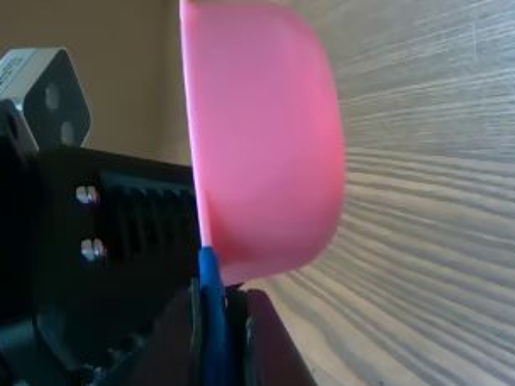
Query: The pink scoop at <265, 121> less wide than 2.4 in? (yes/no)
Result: Yes
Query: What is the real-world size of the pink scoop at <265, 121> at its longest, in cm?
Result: It comes to about 6.1 cm.
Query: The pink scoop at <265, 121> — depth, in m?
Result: That's 0.112 m.
